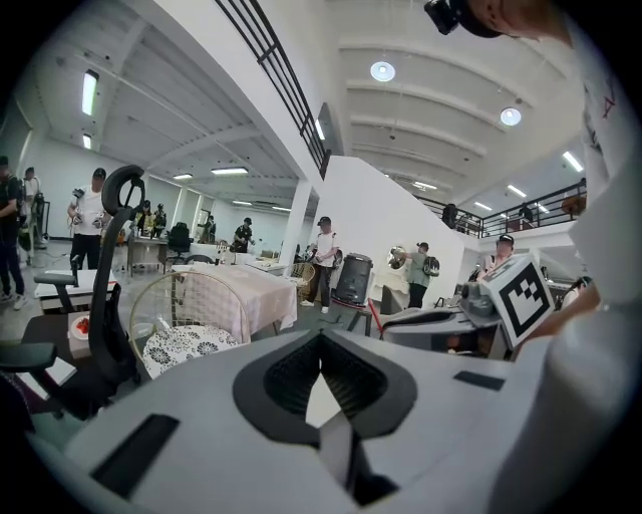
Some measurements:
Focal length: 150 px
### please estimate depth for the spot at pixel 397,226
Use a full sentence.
Relative to the camera, the spot at pixel 397,226 sits at a depth of 133.3 inches.

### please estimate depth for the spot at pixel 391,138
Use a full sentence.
Relative to the camera, the spot at pixel 391,138 sits at a depth of 177.8 inches.

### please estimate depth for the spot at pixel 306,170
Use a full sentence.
Relative to the camera, the spot at pixel 306,170 sits at a depth of 107.3 inches.

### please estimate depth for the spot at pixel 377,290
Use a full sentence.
Relative to the camera, the spot at pixel 377,290 sits at a depth of 132.0 inches.

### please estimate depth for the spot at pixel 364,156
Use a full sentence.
Relative to the camera, the spot at pixel 364,156 sits at a depth of 238.6 inches.

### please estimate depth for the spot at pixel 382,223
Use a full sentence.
Relative to the camera, the spot at pixel 382,223 sits at a depth of 135.9 inches.

